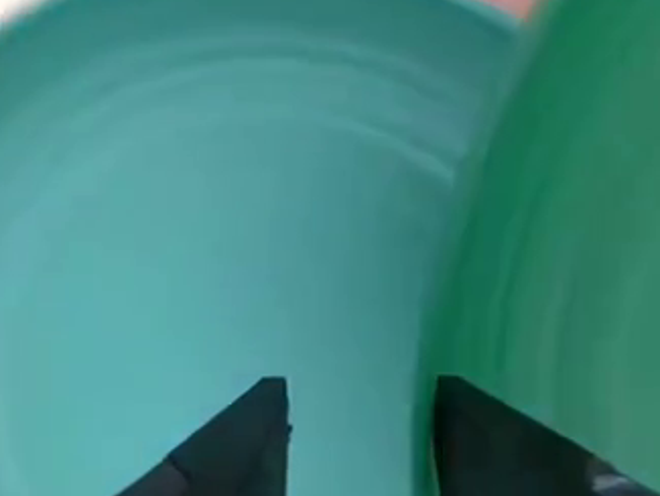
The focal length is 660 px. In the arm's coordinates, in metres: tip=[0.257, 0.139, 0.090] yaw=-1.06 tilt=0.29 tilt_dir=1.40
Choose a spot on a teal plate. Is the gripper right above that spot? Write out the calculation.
Teal plate: pixel (114, 324)
Where the gripper would land: (401, 300)
Error right in the picture ≈ -0.086 m
Error up in the picture ≈ -0.009 m
Picture right, in the arm's axes = (cos(yaw), sin(yaw)) = (cos(-1.06), sin(-1.06)) = (0.489, -0.872)
Picture up, in the arm's axes = (-sin(yaw), cos(yaw)) = (0.872, 0.489)
Move = error right · picture right + error up · picture up = -0.086 · (0.489, -0.872) + (-0.009) · (0.872, 0.489) = (-0.050, 0.071) m
Target = tip + move = (0.257, 0.139) + (-0.050, 0.071) = (0.207, 0.210) m
Distance to move = √((-0.050)² + 0.071²) = 0.087 m
Lined up (within 0.02 m)? 0.087 ≥ 0.02, so no
